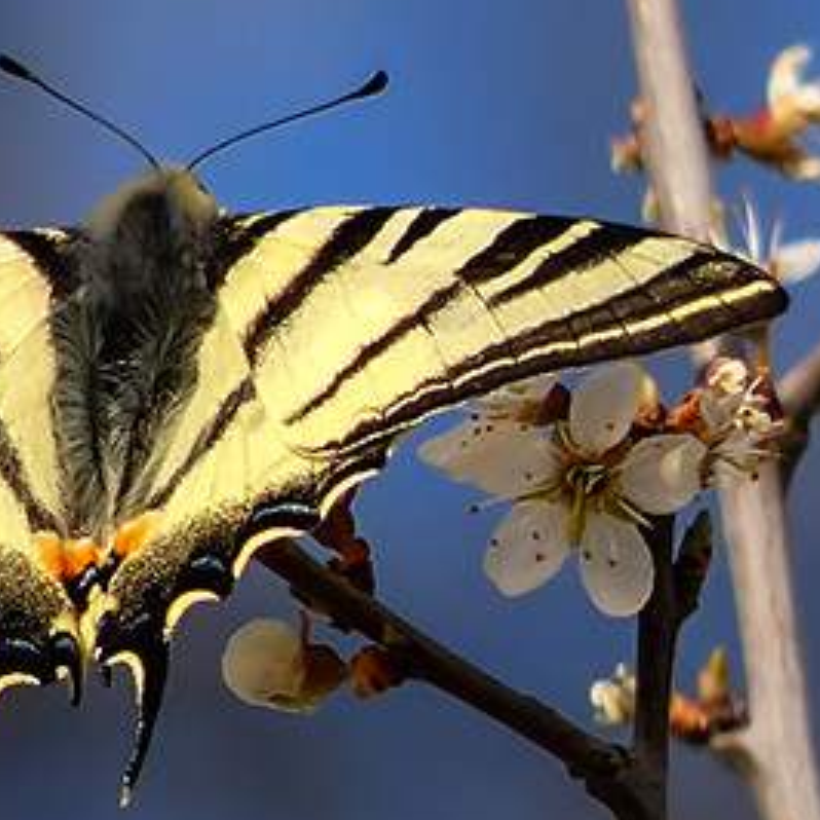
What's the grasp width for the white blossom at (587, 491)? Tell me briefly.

Around 0.012 m across.

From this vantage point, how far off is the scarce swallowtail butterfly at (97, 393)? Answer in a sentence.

It's 0.163 m away.

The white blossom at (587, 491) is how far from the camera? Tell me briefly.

0.147 m.

